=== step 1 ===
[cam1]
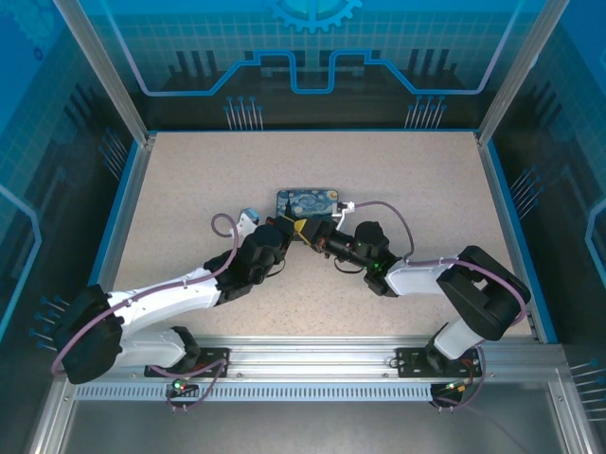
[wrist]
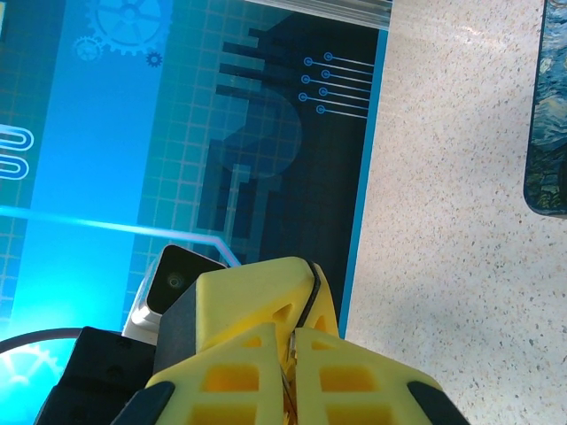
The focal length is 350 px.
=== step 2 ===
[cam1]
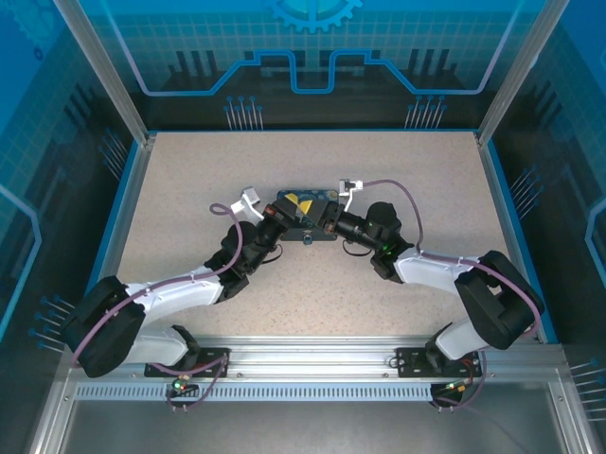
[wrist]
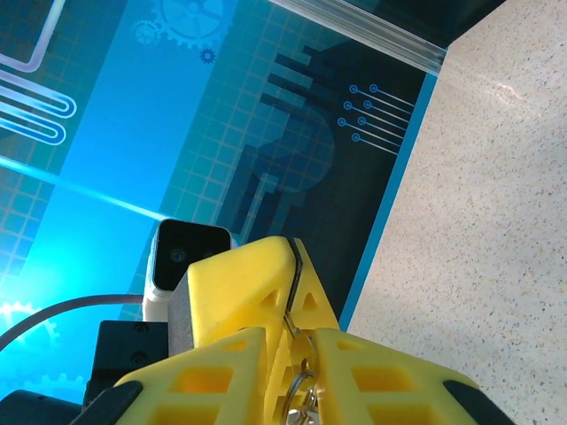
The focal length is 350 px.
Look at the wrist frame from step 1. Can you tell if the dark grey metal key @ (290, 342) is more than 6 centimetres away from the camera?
Yep
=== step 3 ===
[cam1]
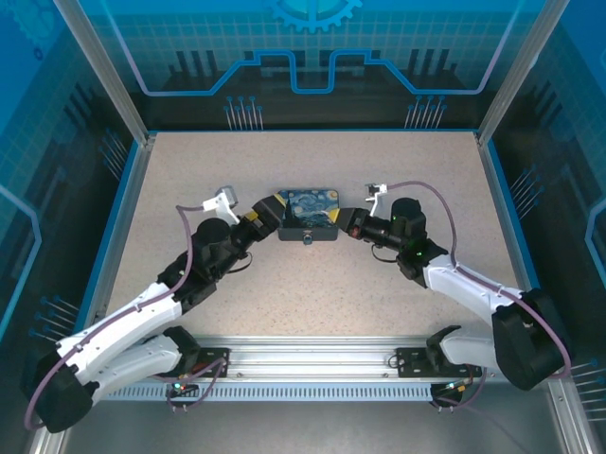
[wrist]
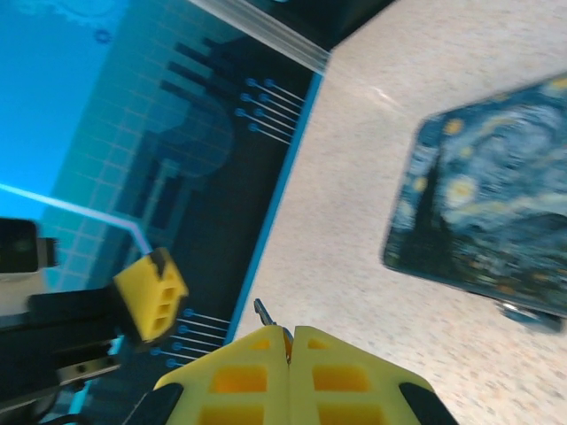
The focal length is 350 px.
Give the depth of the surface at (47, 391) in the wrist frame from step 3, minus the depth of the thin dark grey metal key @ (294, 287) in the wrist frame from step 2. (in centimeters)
9.4 centimetres
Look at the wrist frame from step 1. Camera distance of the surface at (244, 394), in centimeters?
6.0 centimetres
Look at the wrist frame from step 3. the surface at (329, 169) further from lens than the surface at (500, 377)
Yep
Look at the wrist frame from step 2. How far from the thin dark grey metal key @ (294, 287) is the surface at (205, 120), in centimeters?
62.5 centimetres
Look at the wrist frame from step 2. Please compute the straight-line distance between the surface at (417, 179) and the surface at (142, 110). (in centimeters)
51.8 centimetres
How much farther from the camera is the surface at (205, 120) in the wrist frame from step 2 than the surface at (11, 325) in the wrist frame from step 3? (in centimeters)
45.5 centimetres
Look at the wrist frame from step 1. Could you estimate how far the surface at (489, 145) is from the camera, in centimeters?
30.6 centimetres
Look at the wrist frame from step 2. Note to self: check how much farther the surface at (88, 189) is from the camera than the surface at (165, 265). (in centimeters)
46.2 centimetres
